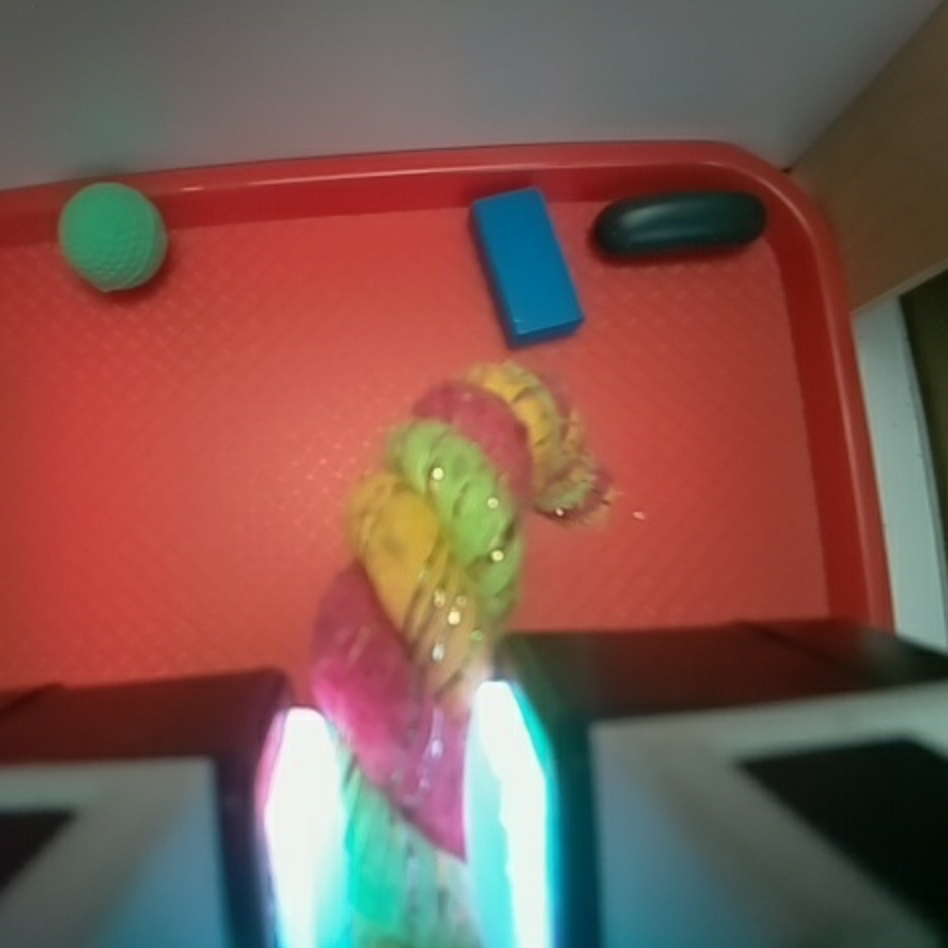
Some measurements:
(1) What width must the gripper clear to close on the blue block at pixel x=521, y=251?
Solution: 0.030 m.
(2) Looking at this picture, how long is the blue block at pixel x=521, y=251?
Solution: 0.063 m.
